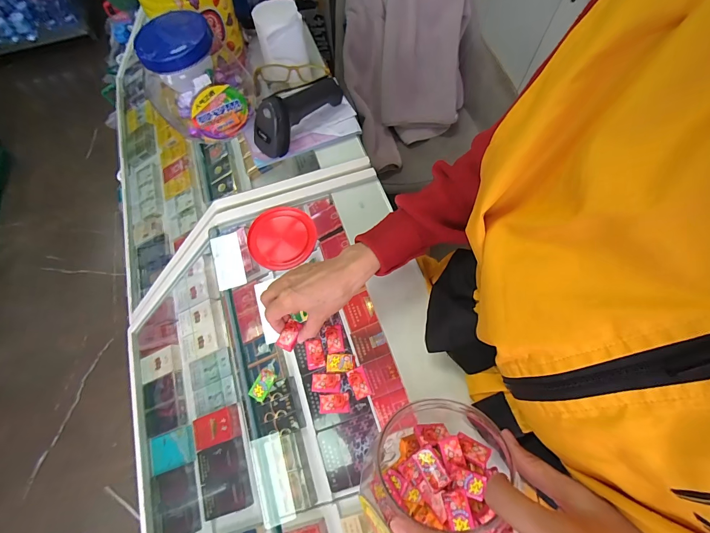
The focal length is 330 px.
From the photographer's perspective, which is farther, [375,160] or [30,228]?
[30,228]

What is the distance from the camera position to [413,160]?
41.46 inches

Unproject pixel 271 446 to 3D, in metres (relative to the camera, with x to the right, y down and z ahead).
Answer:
(-0.145, 0.311, 0.562)

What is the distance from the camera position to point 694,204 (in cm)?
14.0

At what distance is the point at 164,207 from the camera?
823mm

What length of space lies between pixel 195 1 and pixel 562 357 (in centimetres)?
63.0

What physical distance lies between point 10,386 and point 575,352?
5.875 feet

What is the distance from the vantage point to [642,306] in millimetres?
157

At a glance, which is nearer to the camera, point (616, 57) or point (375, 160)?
point (616, 57)

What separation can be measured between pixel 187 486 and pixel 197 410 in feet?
0.419

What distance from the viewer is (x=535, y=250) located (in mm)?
200

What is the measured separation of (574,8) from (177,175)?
1415 mm

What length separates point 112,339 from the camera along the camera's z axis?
1.231 meters

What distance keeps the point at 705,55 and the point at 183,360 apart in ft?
2.555

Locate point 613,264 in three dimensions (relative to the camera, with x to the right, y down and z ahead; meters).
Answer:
(0.131, -0.001, 0.166)

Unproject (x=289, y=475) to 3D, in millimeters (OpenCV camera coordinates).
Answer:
(-107, 343, 535)

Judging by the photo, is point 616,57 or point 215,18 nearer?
point 616,57

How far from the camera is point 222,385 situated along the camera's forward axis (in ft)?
2.055

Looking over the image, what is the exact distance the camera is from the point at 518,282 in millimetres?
208

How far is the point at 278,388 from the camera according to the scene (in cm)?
58.3

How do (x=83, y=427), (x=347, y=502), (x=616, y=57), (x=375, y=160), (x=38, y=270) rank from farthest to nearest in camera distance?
1. (x=38, y=270)
2. (x=83, y=427)
3. (x=375, y=160)
4. (x=347, y=502)
5. (x=616, y=57)

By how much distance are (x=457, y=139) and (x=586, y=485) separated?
104.1 cm

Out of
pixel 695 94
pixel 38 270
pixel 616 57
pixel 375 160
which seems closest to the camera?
pixel 695 94
